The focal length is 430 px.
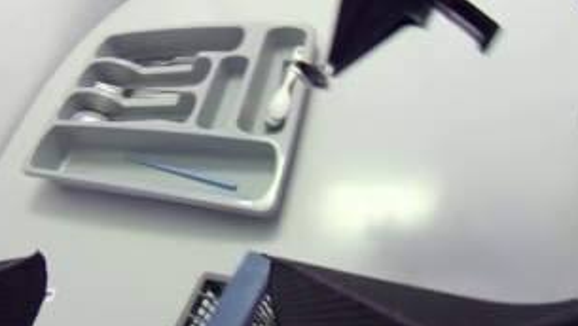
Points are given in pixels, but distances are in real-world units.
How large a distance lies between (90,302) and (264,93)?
1.096ft

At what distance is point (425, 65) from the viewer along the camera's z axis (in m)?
0.525

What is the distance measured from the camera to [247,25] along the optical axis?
0.582 metres

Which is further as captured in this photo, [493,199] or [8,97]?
[8,97]

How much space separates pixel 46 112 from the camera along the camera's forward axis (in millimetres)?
656

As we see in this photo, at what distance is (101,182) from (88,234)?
0.258ft

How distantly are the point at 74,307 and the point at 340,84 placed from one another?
420mm

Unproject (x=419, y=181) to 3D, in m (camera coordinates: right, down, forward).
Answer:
(0.139, 0.019, 0.437)

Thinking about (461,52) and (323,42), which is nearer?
(461,52)

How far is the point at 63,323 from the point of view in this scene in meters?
0.416

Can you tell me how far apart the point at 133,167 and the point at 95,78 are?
193 mm

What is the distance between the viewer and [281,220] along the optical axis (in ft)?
1.463

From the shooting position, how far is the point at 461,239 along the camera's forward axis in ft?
1.285

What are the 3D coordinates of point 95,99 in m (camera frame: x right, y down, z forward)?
(-0.279, -0.094, 0.576)

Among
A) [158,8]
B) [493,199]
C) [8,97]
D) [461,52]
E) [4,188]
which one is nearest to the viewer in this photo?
[493,199]

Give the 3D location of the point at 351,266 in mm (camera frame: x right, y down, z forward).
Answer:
(63, 97, 402)

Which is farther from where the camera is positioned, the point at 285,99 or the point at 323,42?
the point at 323,42

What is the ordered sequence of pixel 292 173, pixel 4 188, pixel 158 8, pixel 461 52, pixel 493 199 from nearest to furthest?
pixel 493 199 → pixel 292 173 → pixel 461 52 → pixel 4 188 → pixel 158 8

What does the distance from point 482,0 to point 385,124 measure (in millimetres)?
281

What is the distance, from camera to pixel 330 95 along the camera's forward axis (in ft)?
1.738

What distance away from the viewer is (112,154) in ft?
1.813

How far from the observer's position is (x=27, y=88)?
27.17 inches

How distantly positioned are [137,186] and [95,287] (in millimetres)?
128
